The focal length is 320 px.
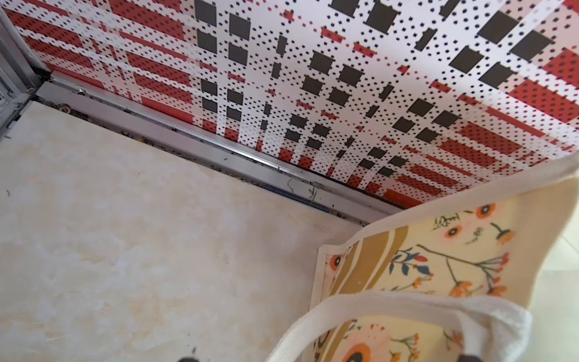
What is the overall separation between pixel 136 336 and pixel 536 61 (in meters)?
0.436

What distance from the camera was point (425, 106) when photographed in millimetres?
313

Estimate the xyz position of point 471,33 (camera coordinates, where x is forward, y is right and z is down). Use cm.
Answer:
(23.5, 14.1, -10.7)

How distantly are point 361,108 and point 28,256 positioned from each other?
36.9 cm

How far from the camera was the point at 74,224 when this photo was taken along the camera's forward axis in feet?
1.201

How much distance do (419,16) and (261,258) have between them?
29.0cm

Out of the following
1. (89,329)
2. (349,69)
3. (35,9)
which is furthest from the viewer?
(35,9)

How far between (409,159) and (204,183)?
263 millimetres

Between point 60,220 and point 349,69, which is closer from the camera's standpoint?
point 349,69

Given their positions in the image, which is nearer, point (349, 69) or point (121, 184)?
point (349, 69)

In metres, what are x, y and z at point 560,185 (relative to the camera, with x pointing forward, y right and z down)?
(0.127, 0.121, 0.002)

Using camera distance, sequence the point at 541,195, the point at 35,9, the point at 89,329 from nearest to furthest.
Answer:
the point at 541,195 → the point at 89,329 → the point at 35,9

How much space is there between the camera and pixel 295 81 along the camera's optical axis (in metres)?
0.341

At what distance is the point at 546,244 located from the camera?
0.378 ft

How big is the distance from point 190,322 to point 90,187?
18.1 cm

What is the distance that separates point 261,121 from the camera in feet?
1.387

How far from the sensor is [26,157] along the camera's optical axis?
384 mm

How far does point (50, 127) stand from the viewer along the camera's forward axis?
0.402 metres

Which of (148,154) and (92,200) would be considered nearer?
(92,200)

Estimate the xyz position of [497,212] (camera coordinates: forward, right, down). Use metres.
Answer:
(0.149, 0.106, 0.015)

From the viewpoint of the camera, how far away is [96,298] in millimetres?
343

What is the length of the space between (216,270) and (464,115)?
31.4 centimetres

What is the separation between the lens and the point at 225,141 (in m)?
0.460
